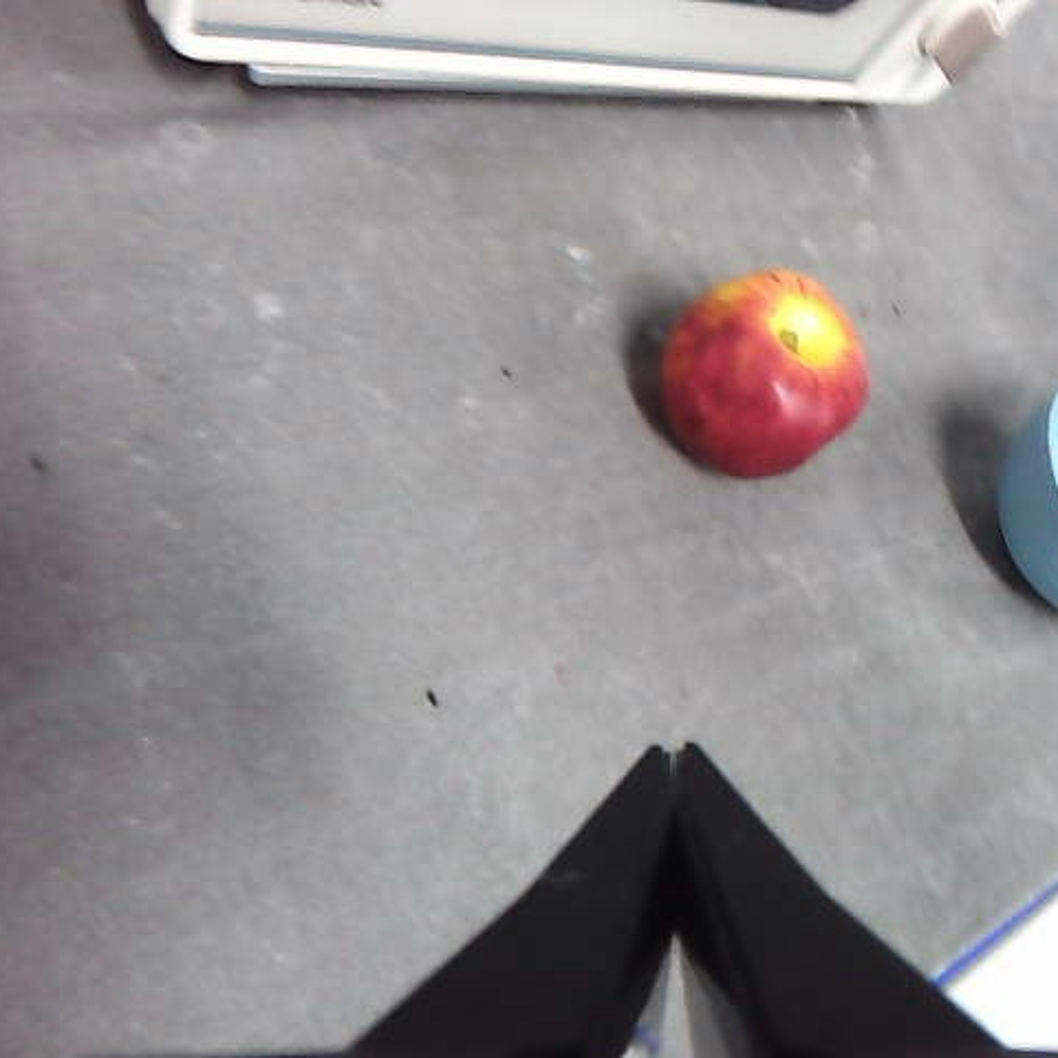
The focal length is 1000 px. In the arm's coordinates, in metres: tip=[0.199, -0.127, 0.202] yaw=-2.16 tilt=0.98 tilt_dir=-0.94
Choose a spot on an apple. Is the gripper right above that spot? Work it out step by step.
Apple: pixel (763, 371)
Where the gripper would land: (363, 964)
Error right in the image ≈ 0.098 m
Error up in the image ≈ 0.193 m
Image right, in the arm's axes = (cos(yaw), sin(yaw)) = (cos(-2.16), sin(-2.16)) = (-0.556, -0.831)
Image up, in the arm's axes = (-sin(yaw), cos(yaw)) = (0.831, -0.556)
Move = error right × image right + error up × image up = 0.098 × (-0.556, -0.831) + 0.193 × (0.831, -0.556) = (0.106, -0.189) m
Goal = tip + move = (0.199, -0.127) + (0.106, -0.189) = (0.305, -0.316) m
Length of the move = √(0.106² + (-0.189)²) = 0.217 m
Lined up (within 0.02 m)? 0.217 ≥ 0.02, so no
